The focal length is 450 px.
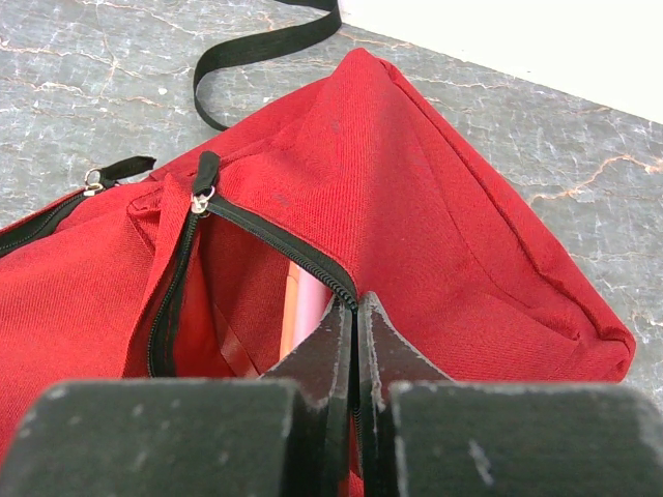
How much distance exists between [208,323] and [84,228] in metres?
0.084

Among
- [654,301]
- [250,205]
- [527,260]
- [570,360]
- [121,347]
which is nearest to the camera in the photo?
[250,205]

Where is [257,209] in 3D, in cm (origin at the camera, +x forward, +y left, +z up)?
(19.0, 3.1, 1.6)

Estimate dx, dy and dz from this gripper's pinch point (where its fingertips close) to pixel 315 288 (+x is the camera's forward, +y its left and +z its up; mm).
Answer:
(92, 17, -4)

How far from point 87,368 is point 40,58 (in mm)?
352

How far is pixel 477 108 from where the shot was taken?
1.478ft

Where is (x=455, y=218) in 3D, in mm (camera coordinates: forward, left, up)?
(345, -97, 23)

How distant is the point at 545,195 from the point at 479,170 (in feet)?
0.318

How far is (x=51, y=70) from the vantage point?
44.1cm

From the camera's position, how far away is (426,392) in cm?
3.3

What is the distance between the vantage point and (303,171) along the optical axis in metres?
0.204

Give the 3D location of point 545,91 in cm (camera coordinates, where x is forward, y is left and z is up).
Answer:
(46.3, -22.9, 16.8)

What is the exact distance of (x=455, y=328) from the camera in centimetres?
30.2

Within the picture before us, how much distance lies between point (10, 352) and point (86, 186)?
0.099 metres

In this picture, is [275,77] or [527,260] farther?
[275,77]

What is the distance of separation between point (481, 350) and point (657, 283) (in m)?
0.226

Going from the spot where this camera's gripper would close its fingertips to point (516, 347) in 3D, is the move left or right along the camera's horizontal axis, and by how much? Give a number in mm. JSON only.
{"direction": "right", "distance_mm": 123}

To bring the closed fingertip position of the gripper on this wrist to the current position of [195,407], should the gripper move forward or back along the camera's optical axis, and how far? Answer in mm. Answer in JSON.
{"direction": "back", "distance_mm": 115}

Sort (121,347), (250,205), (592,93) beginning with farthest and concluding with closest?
1. (592,93)
2. (121,347)
3. (250,205)

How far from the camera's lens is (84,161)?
0.410 m

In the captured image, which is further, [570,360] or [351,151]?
[570,360]

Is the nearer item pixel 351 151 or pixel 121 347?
pixel 351 151

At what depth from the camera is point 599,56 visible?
442 millimetres

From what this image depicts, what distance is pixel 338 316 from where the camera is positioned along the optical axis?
117 mm

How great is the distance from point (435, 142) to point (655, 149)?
264 millimetres

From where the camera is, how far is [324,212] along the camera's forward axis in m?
0.179

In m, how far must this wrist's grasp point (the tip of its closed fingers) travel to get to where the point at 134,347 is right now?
0.125
